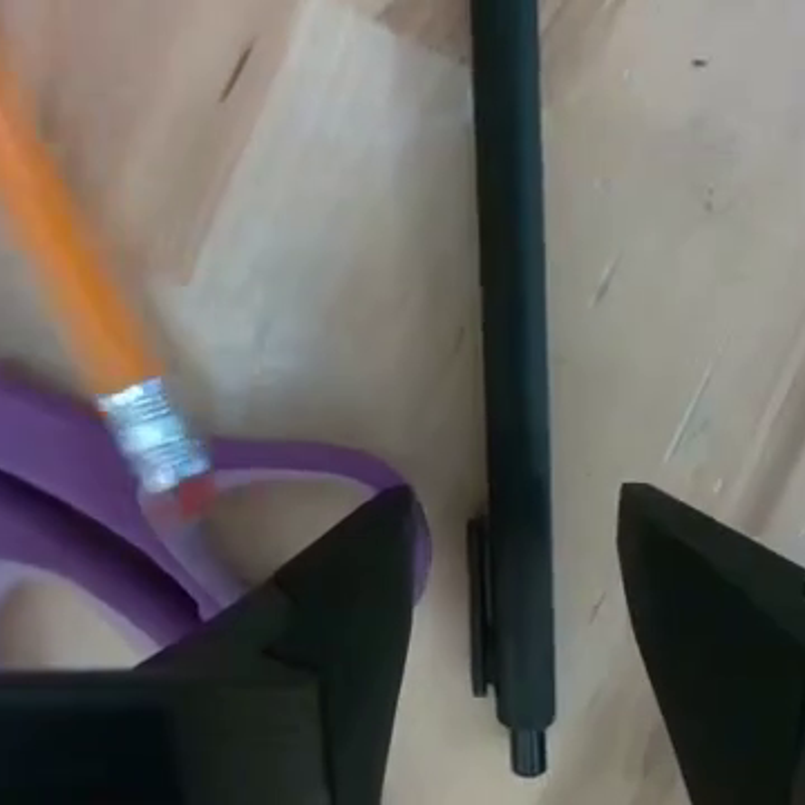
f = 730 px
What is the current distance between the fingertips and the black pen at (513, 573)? 0.5 in.
